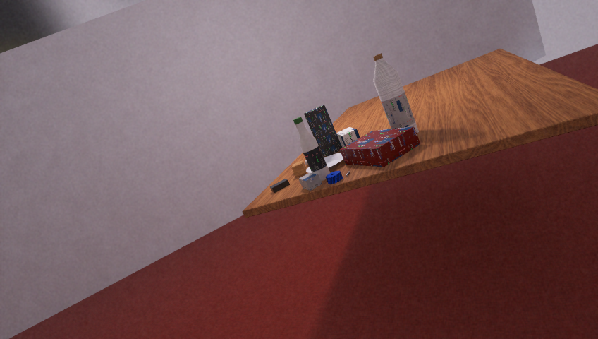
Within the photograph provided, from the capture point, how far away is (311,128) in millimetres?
1473

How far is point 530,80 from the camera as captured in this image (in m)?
1.221

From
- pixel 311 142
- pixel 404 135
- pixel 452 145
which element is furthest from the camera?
pixel 311 142

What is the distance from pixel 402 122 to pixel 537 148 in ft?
5.835

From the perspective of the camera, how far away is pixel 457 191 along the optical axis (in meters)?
2.290

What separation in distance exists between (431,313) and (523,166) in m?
1.387

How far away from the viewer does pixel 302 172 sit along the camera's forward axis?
4.440ft

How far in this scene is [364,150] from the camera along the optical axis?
1.071m

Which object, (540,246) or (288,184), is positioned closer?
(288,184)

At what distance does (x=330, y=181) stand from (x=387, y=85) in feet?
1.303

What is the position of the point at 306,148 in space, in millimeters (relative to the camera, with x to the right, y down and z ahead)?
(25, -71, 1142)

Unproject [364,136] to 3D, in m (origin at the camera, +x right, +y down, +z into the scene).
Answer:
(0.243, -0.121, 1.229)

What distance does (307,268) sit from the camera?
2.203 metres

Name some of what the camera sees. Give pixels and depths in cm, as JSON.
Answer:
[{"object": "box", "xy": [348, 135], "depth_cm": 137.5}, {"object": "bottle", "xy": [392, 95], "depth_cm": 116.5}]

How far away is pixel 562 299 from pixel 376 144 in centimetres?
92.4

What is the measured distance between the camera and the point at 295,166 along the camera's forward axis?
134.8cm

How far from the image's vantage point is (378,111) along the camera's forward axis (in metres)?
1.987

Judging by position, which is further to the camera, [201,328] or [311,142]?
[201,328]
